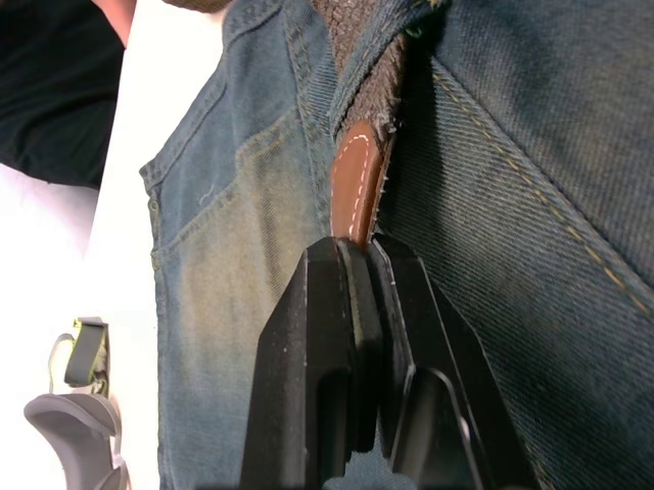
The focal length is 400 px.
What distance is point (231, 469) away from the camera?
8.21 inches

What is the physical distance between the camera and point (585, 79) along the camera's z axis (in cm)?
8.2

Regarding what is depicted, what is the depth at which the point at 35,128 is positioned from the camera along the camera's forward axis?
675 millimetres

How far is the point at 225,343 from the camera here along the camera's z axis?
0.217 metres

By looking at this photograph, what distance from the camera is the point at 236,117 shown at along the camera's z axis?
20.5 cm

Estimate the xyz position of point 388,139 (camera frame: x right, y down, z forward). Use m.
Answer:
(0.015, -0.025, 0.094)

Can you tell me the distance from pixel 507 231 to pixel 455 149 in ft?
0.080

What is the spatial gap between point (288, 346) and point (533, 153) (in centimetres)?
6.7

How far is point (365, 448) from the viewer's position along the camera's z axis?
0.067 meters

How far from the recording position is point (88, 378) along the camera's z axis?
0.418 meters

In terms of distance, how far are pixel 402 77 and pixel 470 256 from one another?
46 mm

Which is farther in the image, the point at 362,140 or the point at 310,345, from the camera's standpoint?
the point at 362,140

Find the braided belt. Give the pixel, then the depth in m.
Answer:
(360, 179), 0.095 m

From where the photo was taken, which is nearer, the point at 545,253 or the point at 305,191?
the point at 545,253

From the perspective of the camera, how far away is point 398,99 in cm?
9.5

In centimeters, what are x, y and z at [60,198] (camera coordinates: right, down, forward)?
(-51.9, -9.1, 78.2)

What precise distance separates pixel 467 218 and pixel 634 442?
0.054 metres

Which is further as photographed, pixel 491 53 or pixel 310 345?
pixel 491 53
